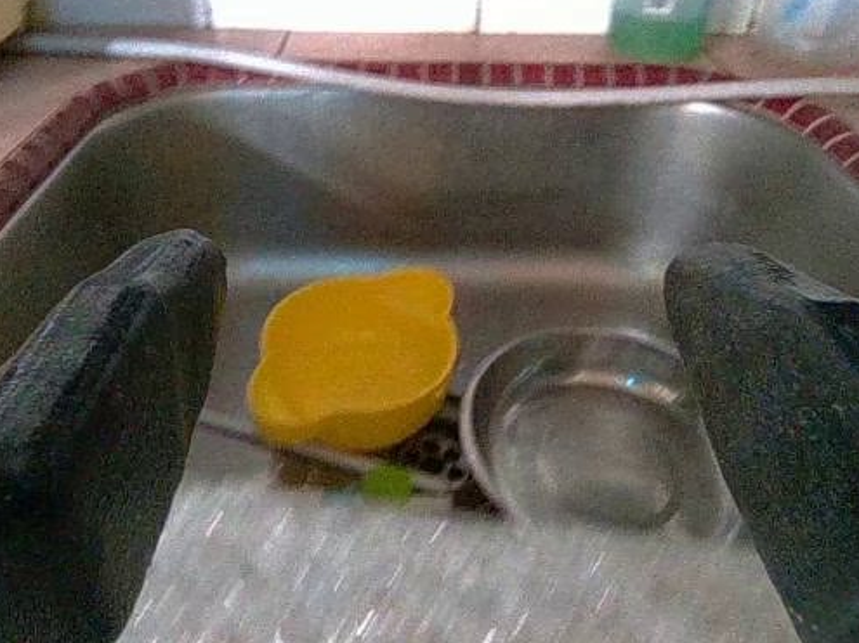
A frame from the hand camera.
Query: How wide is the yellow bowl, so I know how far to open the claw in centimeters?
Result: 9.9 centimeters.
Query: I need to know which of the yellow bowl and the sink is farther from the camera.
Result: The sink.
